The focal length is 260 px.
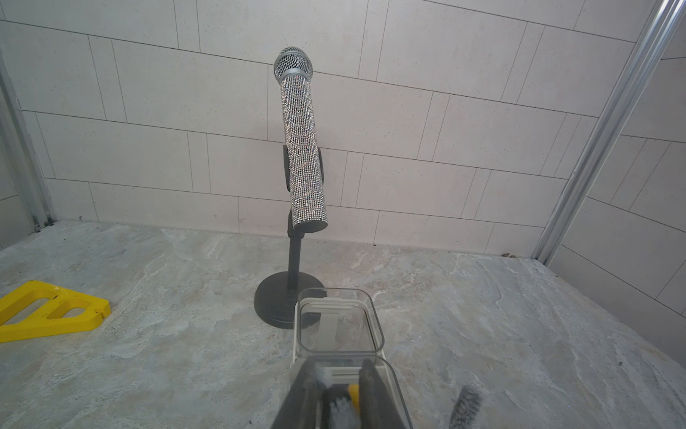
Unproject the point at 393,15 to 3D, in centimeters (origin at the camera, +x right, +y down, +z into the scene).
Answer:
(8.8, -32.8, 46.2)

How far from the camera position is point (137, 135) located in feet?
1.647

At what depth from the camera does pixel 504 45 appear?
0.494 m

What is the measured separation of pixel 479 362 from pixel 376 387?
34.7 cm

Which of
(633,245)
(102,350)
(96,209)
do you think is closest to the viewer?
(102,350)

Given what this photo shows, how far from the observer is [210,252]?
0.478 m

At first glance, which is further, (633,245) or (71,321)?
(633,245)

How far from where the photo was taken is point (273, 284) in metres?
0.401

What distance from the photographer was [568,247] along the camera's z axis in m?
0.615

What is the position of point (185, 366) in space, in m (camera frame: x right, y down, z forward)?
(-0.178, 0.161, 0.279)

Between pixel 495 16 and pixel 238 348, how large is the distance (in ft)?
2.150

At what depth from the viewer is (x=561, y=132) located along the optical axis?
1.853 feet

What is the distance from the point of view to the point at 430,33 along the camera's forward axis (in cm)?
47.7

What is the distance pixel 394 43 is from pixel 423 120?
5.72 inches

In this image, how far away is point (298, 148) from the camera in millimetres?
286

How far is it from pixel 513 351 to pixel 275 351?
0.337 m

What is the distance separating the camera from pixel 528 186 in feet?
1.986

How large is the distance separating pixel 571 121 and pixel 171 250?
33.39 inches

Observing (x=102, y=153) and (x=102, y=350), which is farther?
(x=102, y=153)

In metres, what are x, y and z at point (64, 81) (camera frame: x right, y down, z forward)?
(-0.515, -0.231, 0.469)

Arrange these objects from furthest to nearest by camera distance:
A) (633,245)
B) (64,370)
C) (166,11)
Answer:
(633,245) > (166,11) > (64,370)

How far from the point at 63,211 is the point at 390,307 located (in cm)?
69.9

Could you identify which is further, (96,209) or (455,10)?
(96,209)
